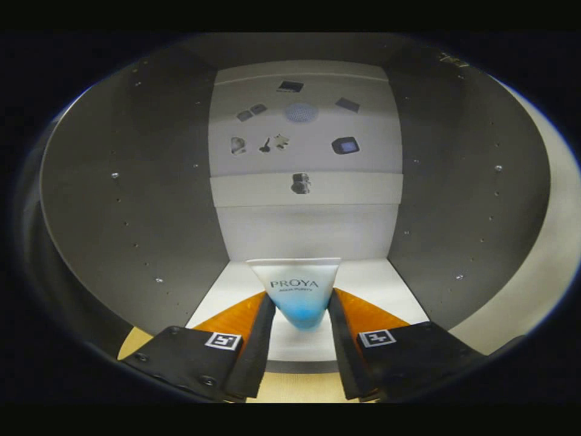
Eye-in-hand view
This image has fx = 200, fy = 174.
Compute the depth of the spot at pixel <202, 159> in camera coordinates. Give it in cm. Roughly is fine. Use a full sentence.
From the lens, the spot at pixel <202, 159> is about 36 centimeters away.

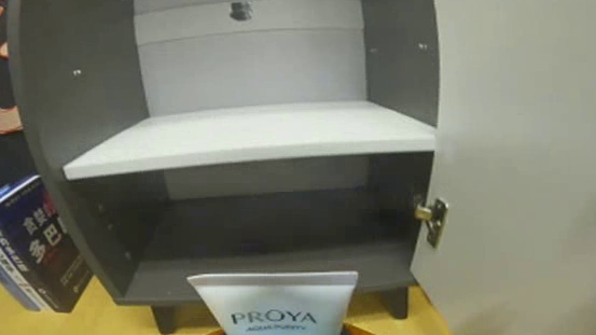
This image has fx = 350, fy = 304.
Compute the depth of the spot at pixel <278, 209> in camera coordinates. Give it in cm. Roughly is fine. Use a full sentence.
From the lens, the spot at pixel <278, 209> is about 63 centimeters away.

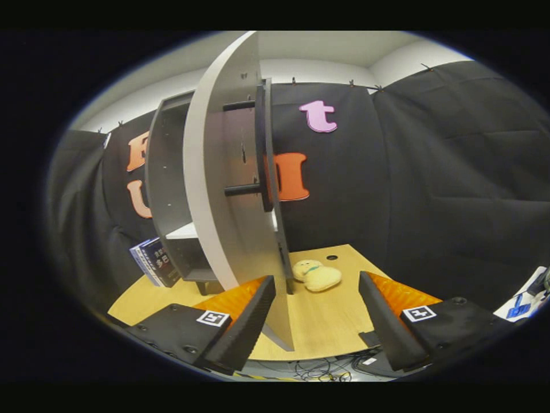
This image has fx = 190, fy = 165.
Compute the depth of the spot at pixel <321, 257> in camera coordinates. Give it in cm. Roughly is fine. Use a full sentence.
From the lens, the spot at pixel <321, 257> is about 91 centimeters away.

